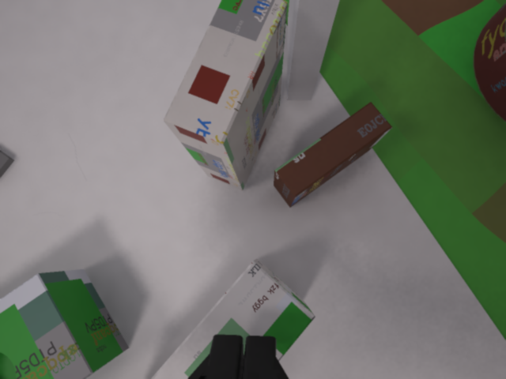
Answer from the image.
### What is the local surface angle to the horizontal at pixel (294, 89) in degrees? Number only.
90

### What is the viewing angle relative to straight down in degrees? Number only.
11

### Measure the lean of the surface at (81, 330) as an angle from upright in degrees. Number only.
0

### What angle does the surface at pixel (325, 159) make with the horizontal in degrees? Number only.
0

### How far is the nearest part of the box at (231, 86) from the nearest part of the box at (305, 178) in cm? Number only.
1.4

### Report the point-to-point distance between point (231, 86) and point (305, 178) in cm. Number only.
5.7

